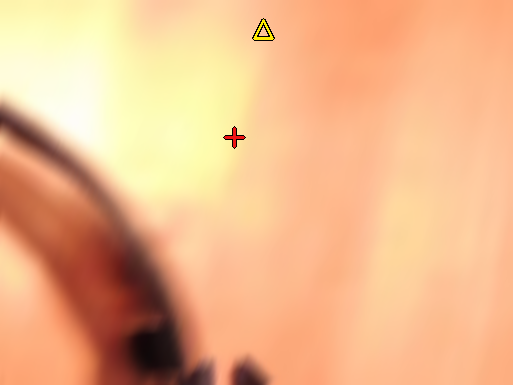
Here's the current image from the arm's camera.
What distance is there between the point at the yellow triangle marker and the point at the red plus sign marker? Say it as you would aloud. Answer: Three centimetres.
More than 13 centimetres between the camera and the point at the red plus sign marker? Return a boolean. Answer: True
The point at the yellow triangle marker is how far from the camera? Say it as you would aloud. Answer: Twenty-four centimetres.
